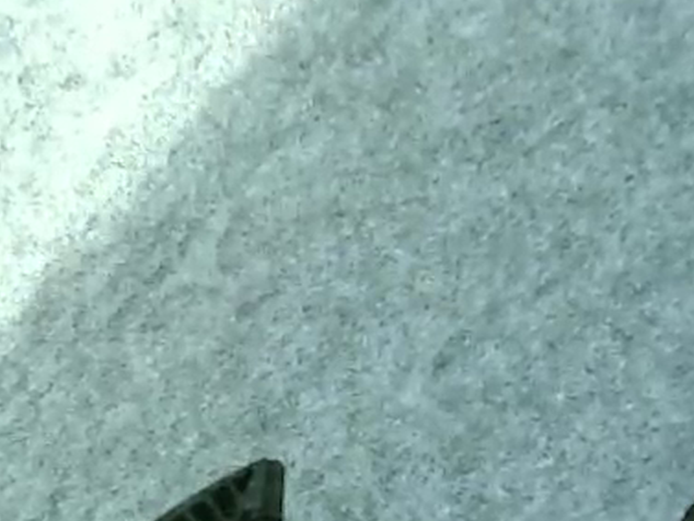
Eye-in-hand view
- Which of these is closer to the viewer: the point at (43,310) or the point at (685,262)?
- The point at (685,262).
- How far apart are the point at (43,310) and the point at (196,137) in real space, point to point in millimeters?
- 56mm.
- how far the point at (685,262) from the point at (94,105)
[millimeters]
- 138mm.
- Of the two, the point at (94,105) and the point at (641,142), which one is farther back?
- The point at (94,105).
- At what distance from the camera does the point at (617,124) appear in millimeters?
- 176mm.
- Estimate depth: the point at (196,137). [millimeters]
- 196mm.
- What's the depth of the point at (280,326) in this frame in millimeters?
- 187mm.
